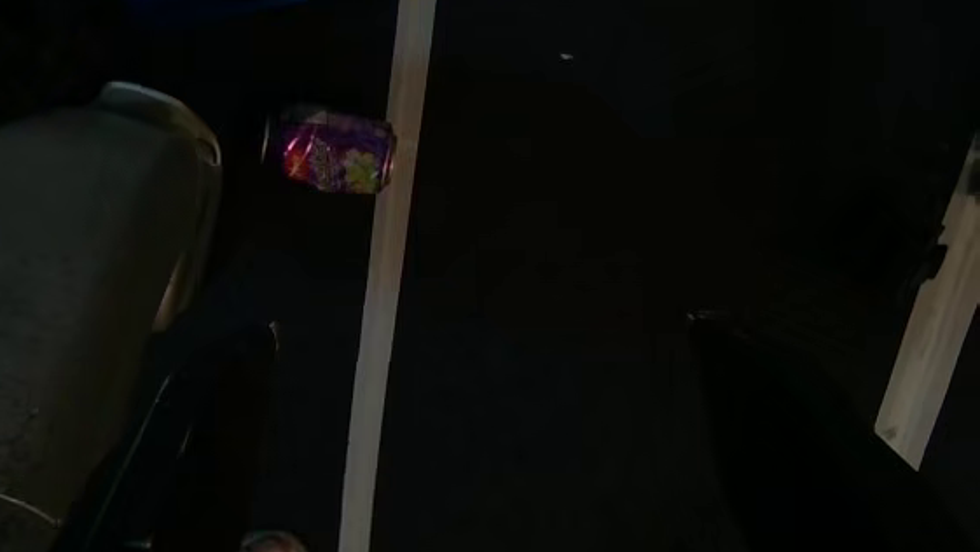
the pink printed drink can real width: 0.058 metres
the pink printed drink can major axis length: 0.089 metres
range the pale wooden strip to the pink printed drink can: 0.125 metres
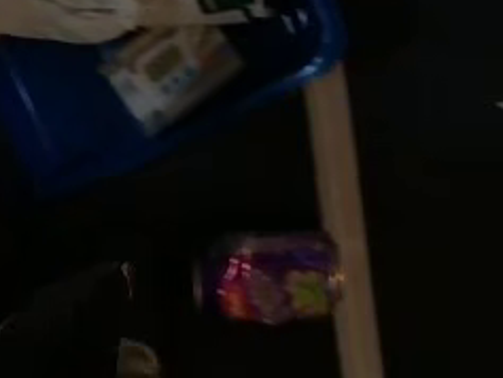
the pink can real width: 0.056 metres
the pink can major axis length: 0.092 metres
